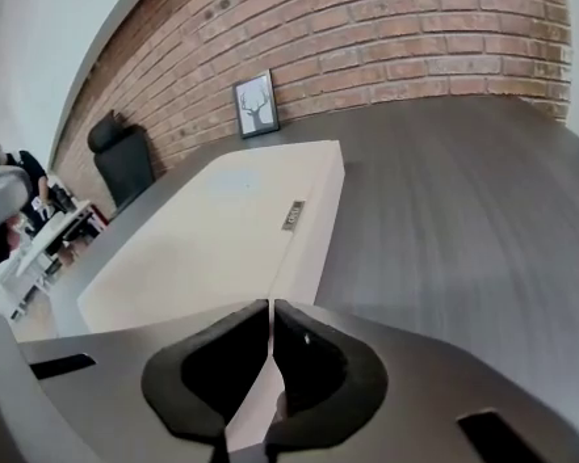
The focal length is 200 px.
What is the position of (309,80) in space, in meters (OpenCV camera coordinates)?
(0.069, -0.453, 0.498)

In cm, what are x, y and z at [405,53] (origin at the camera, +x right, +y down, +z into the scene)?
(32.4, -45.8, 36.6)

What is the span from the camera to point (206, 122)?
704 millimetres

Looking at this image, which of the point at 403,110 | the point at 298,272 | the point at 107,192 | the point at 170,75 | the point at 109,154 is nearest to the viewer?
the point at 298,272

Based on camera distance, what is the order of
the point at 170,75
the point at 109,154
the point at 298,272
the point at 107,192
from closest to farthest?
1. the point at 298,272
2. the point at 170,75
3. the point at 109,154
4. the point at 107,192

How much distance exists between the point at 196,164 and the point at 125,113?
76.4 centimetres

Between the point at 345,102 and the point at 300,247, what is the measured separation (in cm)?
57.2

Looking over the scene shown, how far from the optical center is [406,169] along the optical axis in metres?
0.257

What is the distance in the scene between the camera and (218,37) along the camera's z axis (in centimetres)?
43.7

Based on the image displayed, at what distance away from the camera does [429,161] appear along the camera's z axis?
0.251 m

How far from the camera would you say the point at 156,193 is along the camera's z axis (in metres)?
0.515

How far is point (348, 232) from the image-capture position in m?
0.213

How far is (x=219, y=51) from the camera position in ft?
1.561

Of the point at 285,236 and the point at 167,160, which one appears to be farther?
the point at 167,160

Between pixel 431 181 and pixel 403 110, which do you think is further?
pixel 403 110

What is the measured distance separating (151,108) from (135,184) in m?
0.464

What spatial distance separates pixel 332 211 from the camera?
22.0 centimetres

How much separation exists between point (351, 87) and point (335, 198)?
47.5 cm

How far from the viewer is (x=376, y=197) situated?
238 millimetres

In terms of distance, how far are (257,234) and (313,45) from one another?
59.1 cm

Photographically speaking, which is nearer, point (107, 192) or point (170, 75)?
point (170, 75)

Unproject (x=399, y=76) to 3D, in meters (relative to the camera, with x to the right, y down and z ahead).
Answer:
(0.319, -0.415, 0.418)

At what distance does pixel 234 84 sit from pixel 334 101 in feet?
1.137
